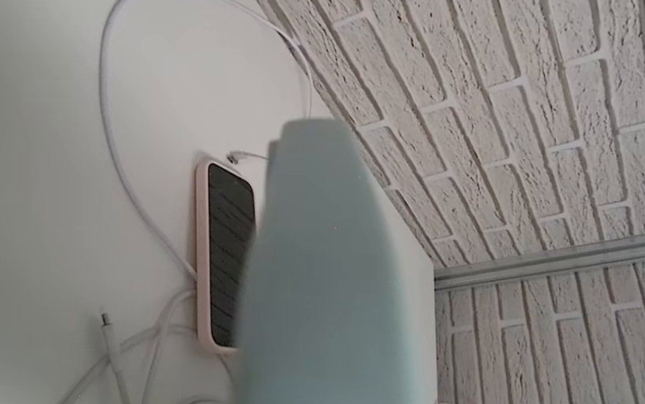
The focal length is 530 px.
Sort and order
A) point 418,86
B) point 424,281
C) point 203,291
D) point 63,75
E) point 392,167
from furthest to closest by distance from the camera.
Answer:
point 424,281
point 392,167
point 418,86
point 203,291
point 63,75

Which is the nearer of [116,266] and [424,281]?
[116,266]

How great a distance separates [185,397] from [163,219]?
123 millimetres

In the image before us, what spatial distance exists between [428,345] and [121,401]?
2.085ft

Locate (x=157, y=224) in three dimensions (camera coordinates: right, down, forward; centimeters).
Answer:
(-12.5, 1.5, 40.5)

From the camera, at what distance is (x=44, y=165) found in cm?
32.7

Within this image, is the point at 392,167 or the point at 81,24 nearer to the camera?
the point at 81,24

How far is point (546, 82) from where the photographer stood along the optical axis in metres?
0.664

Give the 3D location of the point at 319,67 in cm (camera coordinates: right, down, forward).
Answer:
(-0.5, -16.3, 67.9)

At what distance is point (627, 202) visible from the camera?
82.3cm

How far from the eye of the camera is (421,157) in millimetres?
793

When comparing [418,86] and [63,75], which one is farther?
[418,86]

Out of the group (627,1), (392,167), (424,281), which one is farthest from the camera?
(424,281)

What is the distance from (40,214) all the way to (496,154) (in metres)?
0.622

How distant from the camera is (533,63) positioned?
25.32 inches

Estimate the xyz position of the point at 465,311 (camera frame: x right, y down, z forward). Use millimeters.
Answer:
(256, 180, 982)

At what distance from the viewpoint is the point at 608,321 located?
34.11 inches

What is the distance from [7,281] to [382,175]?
60.2 cm

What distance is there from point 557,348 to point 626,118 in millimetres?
371

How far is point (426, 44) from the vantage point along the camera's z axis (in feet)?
2.094

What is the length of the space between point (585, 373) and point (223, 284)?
2.160ft

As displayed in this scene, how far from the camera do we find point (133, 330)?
0.368 m

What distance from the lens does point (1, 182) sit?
0.301 meters
